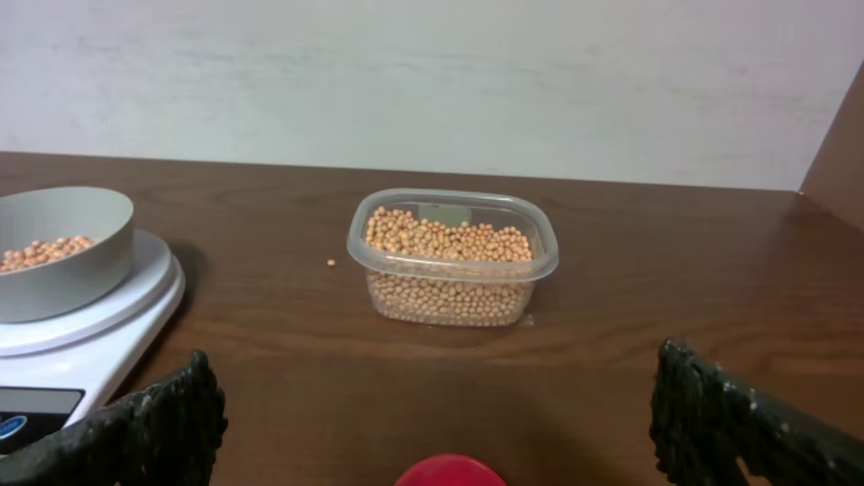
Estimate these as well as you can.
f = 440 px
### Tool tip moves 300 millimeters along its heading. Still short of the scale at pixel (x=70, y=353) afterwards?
no

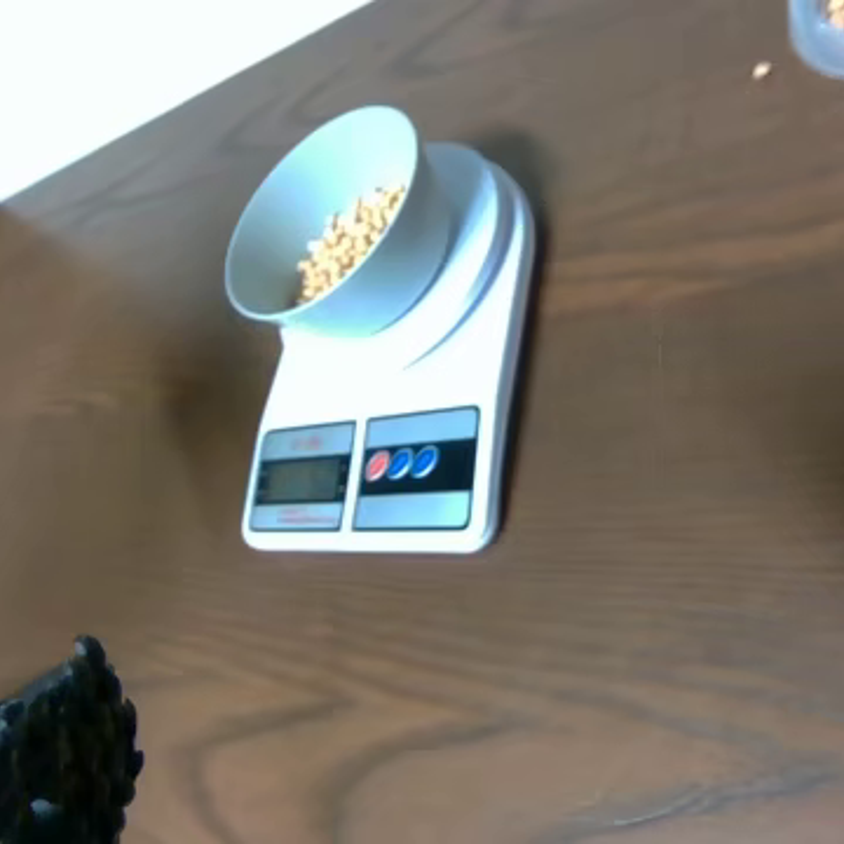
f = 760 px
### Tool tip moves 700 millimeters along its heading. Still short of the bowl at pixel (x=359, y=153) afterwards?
no

